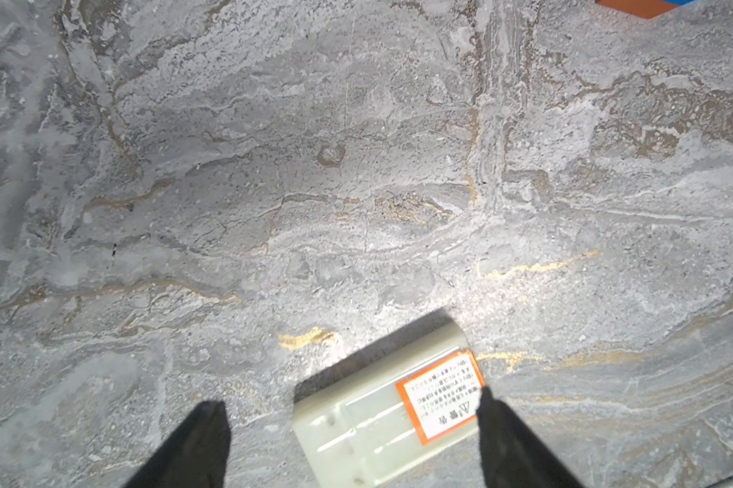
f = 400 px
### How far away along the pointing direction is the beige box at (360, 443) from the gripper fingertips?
about 6.3 centimeters

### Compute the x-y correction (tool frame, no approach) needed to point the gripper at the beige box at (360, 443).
right 0.3 centimeters, down 10.2 centimeters

